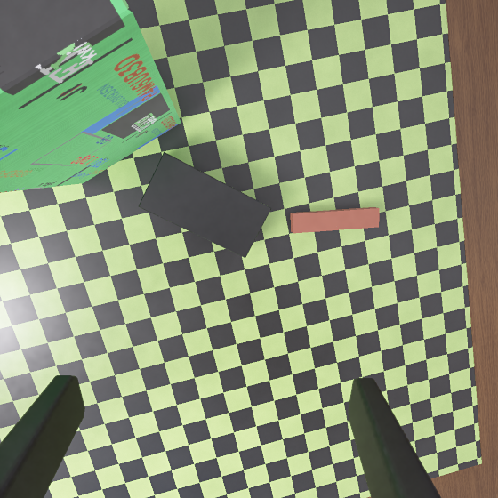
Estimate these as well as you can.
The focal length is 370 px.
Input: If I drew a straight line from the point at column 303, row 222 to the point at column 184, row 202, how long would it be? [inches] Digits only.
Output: 4.6
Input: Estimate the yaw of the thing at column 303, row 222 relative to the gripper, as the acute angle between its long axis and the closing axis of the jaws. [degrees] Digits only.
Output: 3
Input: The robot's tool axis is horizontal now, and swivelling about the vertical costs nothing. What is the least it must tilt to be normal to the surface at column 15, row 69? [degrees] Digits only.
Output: 90
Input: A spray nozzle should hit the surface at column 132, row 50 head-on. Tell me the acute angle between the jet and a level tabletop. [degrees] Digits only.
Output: 0
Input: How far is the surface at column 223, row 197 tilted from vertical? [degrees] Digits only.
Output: 90
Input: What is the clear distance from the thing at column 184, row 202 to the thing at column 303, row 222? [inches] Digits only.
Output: 1.0
